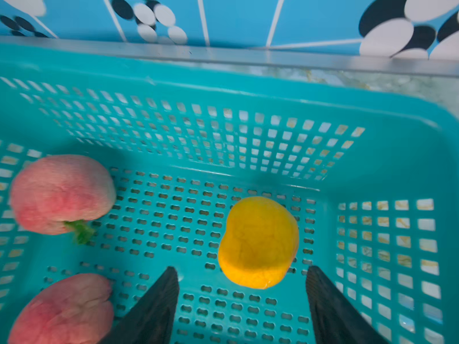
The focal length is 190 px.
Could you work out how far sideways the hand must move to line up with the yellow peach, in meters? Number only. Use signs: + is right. 0.014
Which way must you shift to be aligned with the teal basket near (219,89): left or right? left
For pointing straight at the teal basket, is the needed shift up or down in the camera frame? up
